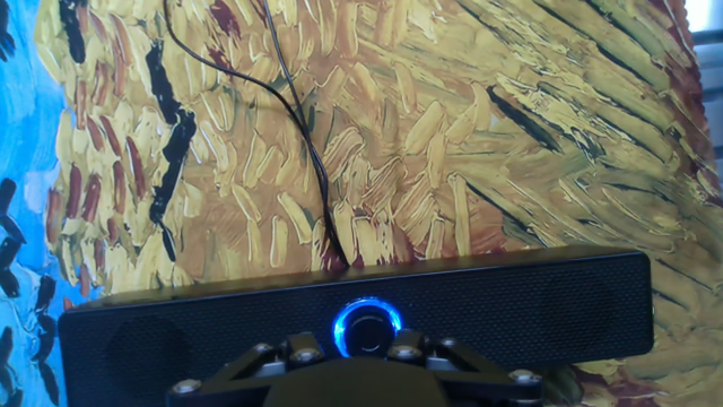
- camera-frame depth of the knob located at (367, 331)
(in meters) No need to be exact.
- It's 0.26 meters away.
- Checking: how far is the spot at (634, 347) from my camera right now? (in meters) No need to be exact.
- Estimated at 0.28 meters.
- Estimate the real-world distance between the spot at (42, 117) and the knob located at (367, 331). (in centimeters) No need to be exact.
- The distance is about 24 centimeters.
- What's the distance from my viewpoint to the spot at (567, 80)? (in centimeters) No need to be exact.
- I'd estimate 34 centimeters.
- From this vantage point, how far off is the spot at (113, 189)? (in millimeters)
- 318 millimeters or so.
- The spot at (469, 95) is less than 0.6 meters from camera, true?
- Yes.
